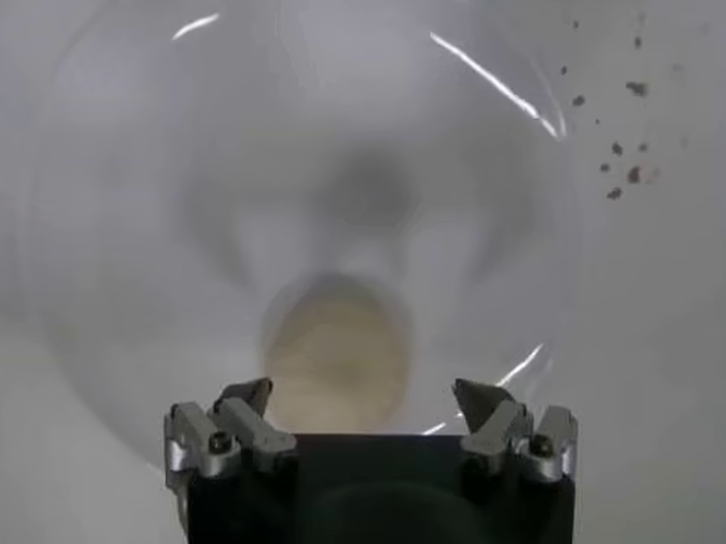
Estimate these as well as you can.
What depth would a depth sensor at the camera report for the surface at (432,423)? Reply in plain English. About 293 mm.
distance from camera to the surface at (522,393)? Reply in plain English. 305 mm from the camera.
What's the as-the-crow-flies distance from the surface at (522,393) to the surface at (95,463)? Reply in plain English. They're about 259 mm apart.
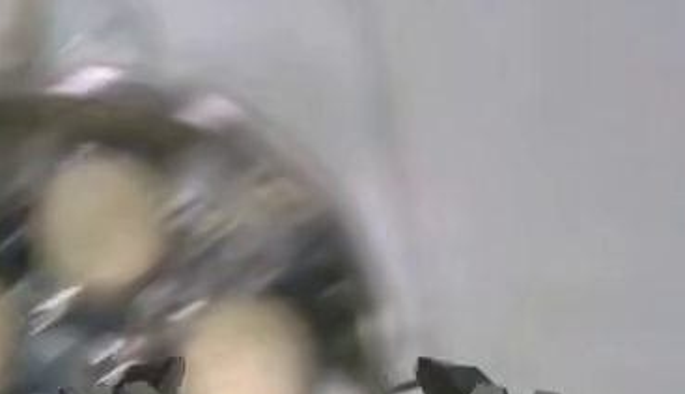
What depth would a depth sensor at the camera report for the surface at (23,281)? Reply in plain English. About 321 mm.
distance from camera to the surface at (290,172)? Reply in plain English. 347 mm from the camera.
What's the as-the-crow-flies distance from the surface at (290,172) to the surface at (187,251)? Reply in plain English. They're about 85 mm apart.
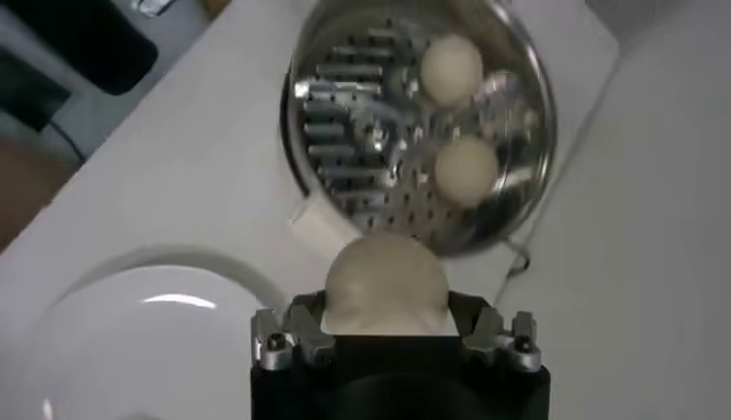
What depth would a depth sensor at the camera report for the surface at (563,75)? Reply in plain English. About 706 mm.
distance from camera to the surface at (664,322)? Reply in plain English. 385 mm from the camera.
What's the as-the-crow-flies distance from the surface at (664,322) to the surface at (659,69)? Reply in plain English. They're about 500 mm apart.
